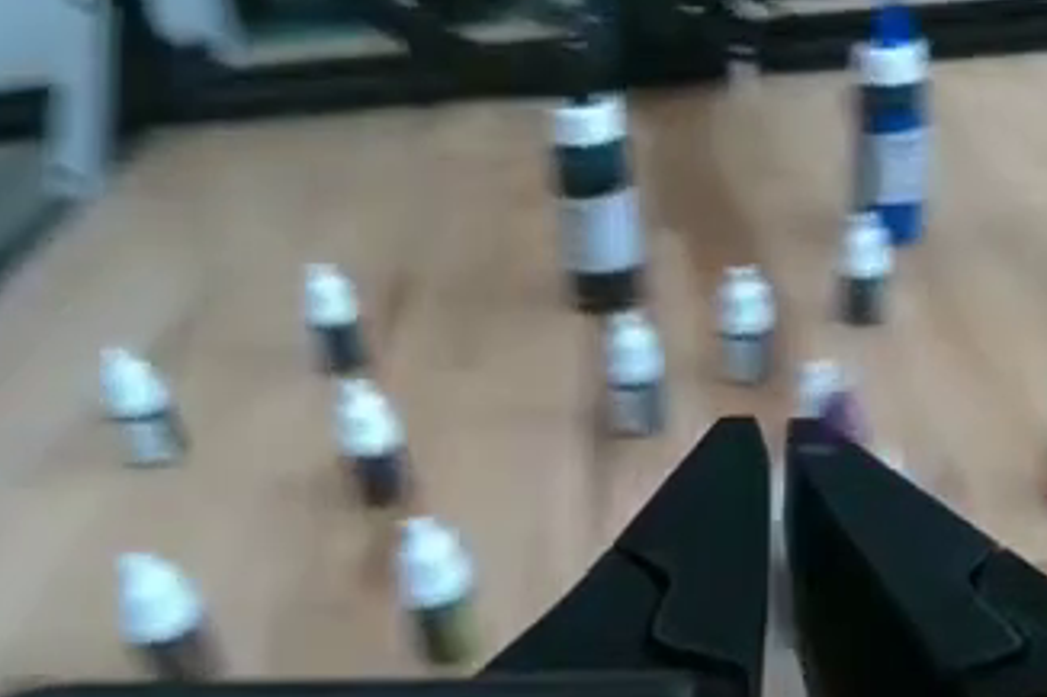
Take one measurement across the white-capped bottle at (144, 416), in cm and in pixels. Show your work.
Physical size ≈ 4.8 cm
Edges: (118, 348), (162, 462)
Size in the image = sqrt((162 - 118)^2 + (462 - 348)^2) = 122 px
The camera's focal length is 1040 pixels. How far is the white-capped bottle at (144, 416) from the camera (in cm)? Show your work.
Distance = focal length * physical size / size in the image = 1040 * 4.8 / 122 = 40.9 cm
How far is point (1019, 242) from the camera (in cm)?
49.9
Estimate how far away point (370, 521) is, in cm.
36.4
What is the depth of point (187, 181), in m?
0.64
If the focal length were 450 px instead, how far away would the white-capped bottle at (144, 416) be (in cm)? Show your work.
Distance = focal length * physical size / size in the image = 450 * 4.8 / 122 = 17.7 cm
